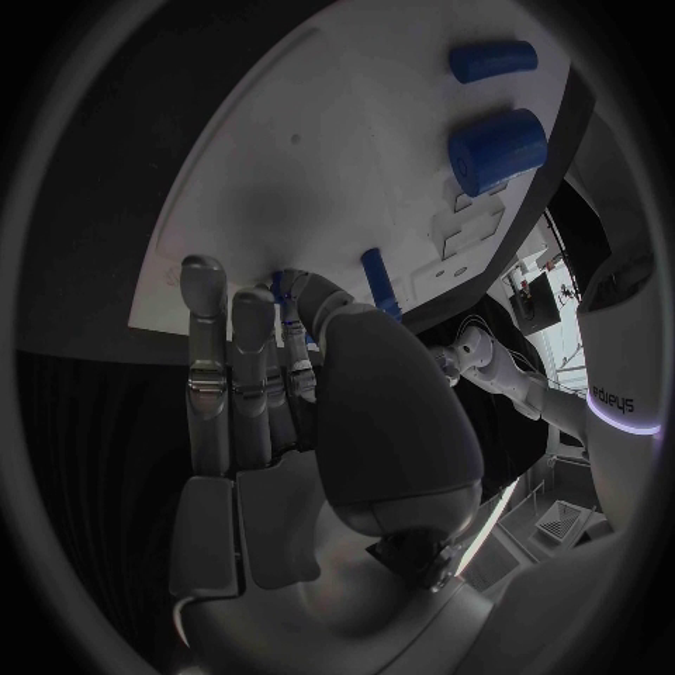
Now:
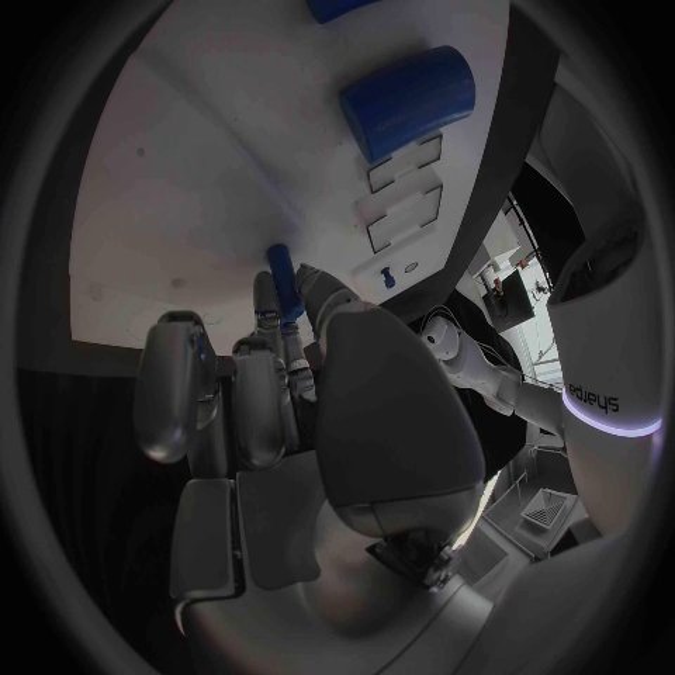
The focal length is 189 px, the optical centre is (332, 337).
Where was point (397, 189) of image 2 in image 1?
[471, 209]
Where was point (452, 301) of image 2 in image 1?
[481, 304]
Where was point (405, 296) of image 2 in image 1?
[445, 297]
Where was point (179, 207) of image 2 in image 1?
[310, 201]
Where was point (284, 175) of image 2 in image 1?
[392, 188]
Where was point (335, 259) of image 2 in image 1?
[405, 262]
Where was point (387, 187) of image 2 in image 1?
[465, 208]
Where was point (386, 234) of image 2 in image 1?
[454, 244]
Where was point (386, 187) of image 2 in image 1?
[464, 208]
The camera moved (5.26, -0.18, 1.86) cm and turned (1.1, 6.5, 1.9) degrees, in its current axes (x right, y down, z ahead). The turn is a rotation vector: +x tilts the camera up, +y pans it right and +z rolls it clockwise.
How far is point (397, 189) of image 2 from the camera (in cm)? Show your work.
Match in image 1: (471, 209)
Lens distortion: too large to triangulate
Depth by eye: about 11.2 cm
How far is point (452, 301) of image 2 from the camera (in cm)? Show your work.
Match in image 1: (481, 304)
Lens distortion: too large to triangulate
Depth by eye: about 127.5 cm
